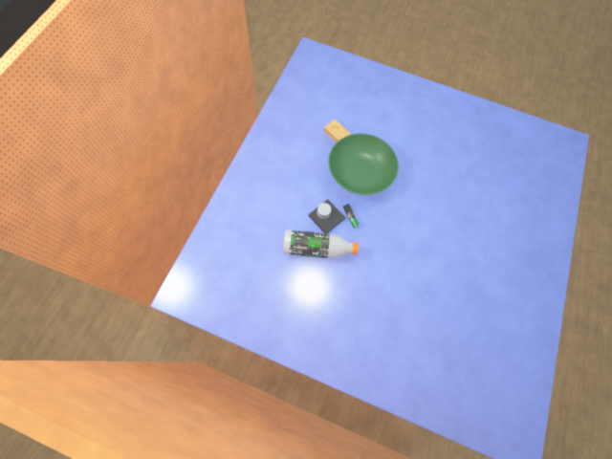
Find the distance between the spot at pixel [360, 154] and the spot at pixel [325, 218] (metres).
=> 0.22
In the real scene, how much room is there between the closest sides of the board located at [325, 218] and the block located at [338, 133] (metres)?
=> 0.18
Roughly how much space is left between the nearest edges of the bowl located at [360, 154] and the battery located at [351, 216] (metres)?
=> 0.03
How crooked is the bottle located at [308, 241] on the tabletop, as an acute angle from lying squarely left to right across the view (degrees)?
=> 5
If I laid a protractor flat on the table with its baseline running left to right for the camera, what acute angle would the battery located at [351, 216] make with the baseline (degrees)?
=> 67
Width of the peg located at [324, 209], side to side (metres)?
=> 0.03
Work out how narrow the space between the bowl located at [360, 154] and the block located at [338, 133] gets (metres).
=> 0.02
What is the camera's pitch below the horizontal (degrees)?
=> 69
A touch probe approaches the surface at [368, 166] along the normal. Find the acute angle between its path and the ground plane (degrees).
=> 89
